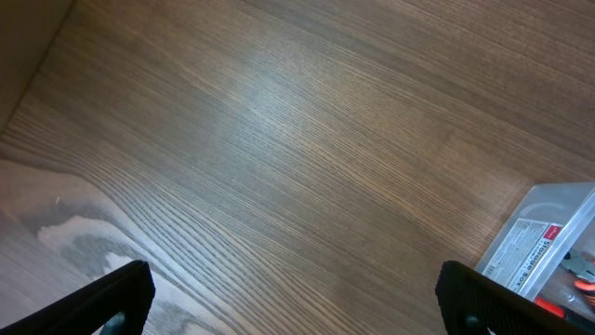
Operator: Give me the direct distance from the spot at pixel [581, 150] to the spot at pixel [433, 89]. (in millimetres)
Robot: 156
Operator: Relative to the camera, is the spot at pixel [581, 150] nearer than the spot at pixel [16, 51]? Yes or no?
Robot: yes
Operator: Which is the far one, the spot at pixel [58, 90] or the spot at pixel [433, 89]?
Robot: spot at pixel [58, 90]
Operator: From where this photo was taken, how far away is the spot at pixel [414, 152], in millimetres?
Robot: 321
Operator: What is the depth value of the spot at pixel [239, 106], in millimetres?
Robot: 348
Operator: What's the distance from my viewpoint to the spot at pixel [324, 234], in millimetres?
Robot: 331
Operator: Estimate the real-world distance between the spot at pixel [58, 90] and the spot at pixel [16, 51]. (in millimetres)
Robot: 58
